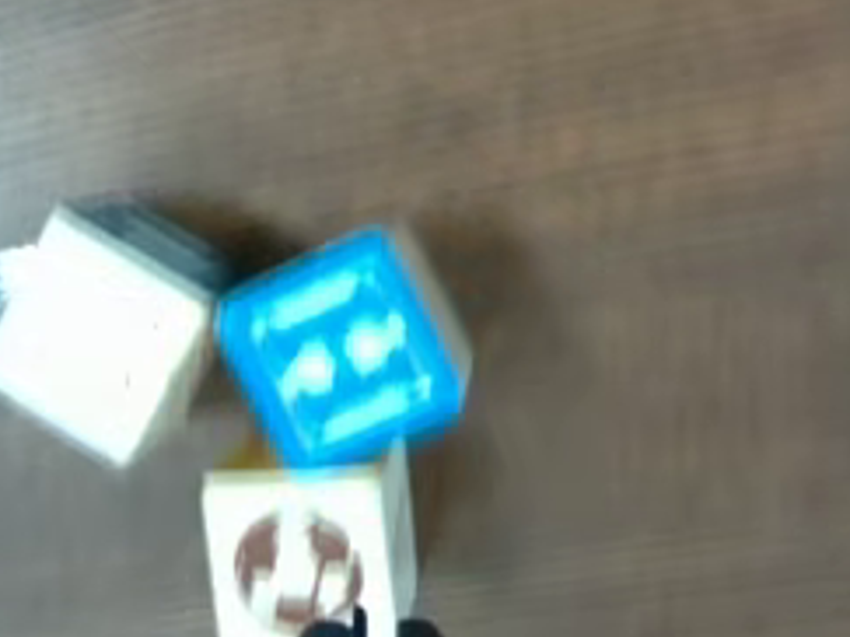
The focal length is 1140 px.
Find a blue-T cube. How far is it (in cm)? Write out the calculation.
Position in the image: (337, 330)
Opposite edges: (304, 261), (389, 441)
Size in pixels = sqrt((389 - 304)^2 + (441 - 261)^2) = 199 px
Actual size ≈ 3.1 cm
Depth = focal length * actual size / size in pixels = 1140 * 3.1 / 199 = 17.8 cm
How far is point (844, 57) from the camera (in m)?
0.186
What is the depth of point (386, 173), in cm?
19.9
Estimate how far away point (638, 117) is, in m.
0.192
